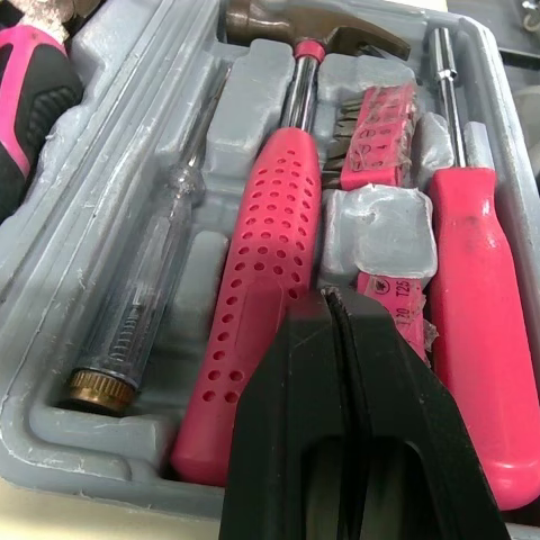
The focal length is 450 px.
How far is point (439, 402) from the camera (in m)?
0.06
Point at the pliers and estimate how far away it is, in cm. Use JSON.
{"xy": [32, 84], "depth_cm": 12.0}
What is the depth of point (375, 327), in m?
0.07
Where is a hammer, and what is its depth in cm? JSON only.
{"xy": [269, 263], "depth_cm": 10.5}
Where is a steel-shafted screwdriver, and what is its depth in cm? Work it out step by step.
Pixel: (482, 354)
Opposite edges: (436, 275), (513, 261)
Size in pixels = sqrt((513 - 436)**2 + (275 - 261)**2) = 78 px
True size ~ 1.9 cm
Distance from the camera = focal length * true size / size in pixels = 450 * 1.9 / 78 = 11.0 cm
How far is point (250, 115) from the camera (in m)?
0.13
